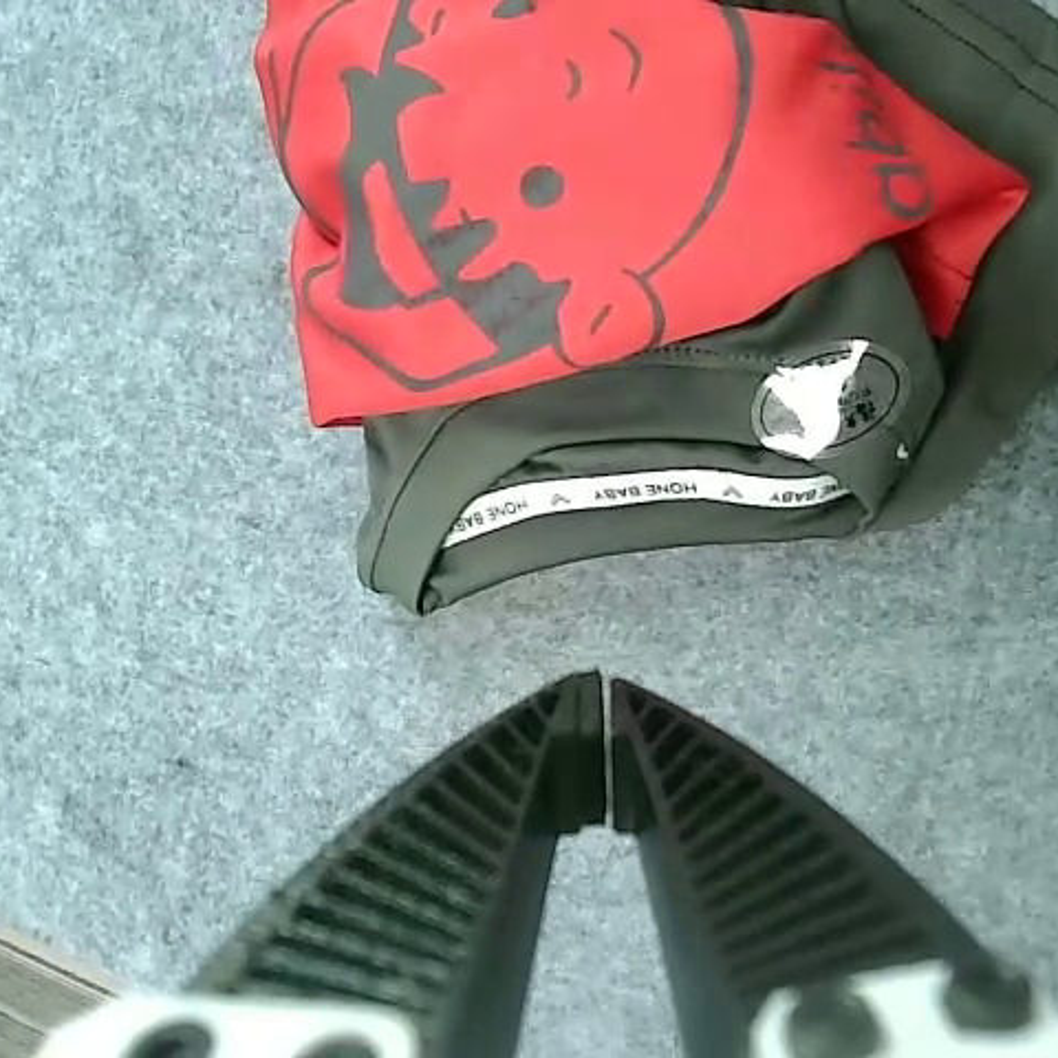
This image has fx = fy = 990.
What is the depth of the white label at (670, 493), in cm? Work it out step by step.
Real span ≈ 9.7 cm
Endpoints: (456, 518), (831, 476)
Apparent span = √((831 - 456)² + (518 - 476)²) = 377 px
Distance = focal length · real span / apparent span = 990 · 9.7 / 377 = 25.5 cm
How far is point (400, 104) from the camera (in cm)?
22.6
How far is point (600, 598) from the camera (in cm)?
28.5
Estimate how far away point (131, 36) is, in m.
0.309
